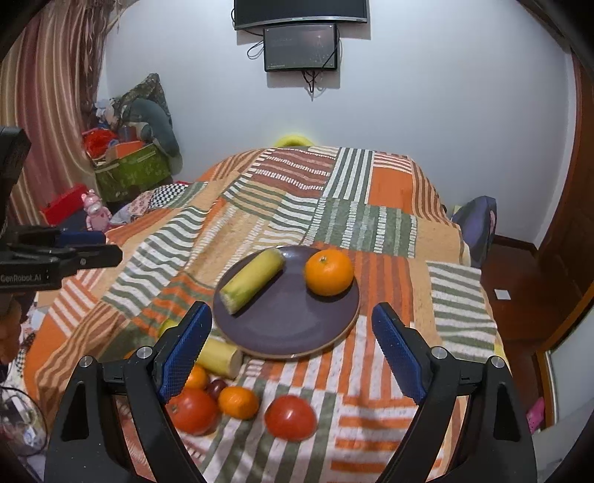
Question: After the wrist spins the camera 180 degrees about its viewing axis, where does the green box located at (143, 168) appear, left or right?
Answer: Right

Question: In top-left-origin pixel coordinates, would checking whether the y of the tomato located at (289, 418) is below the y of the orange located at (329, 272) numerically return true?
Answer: No

